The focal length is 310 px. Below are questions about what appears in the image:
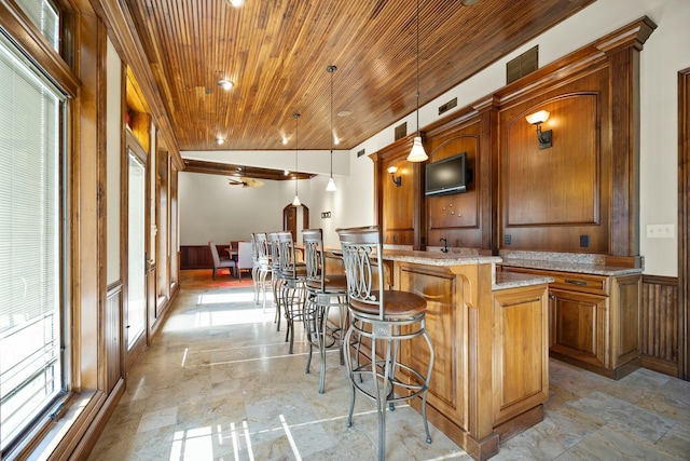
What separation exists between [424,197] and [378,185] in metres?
1.46

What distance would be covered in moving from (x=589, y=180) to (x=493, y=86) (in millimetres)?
1629

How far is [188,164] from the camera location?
9312mm

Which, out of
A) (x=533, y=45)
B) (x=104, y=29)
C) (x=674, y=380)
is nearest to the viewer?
(x=104, y=29)

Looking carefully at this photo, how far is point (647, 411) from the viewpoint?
6.53 ft

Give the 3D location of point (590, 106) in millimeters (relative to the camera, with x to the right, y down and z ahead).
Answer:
(2283, -1154, 2891)

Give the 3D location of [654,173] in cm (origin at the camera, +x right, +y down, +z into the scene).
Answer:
(255, -47, 256)

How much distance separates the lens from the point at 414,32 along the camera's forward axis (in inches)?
119

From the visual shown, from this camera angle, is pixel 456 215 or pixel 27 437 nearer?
pixel 27 437

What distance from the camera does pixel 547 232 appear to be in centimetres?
328

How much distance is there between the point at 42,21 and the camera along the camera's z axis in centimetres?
153

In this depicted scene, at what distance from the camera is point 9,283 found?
1.27m

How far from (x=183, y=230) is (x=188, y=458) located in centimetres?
927

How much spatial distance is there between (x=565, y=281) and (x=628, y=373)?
0.82 metres

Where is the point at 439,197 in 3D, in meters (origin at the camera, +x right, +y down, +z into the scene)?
(1.47, -0.52, 4.86)

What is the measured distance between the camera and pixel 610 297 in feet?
7.95

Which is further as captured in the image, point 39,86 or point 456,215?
point 456,215

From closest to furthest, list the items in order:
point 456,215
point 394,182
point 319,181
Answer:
point 456,215 < point 394,182 < point 319,181

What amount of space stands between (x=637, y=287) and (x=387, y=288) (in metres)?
2.16

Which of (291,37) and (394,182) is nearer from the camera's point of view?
(291,37)

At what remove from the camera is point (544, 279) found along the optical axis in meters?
1.85

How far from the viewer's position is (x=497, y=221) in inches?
150

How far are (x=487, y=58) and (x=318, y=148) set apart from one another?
4.34 metres
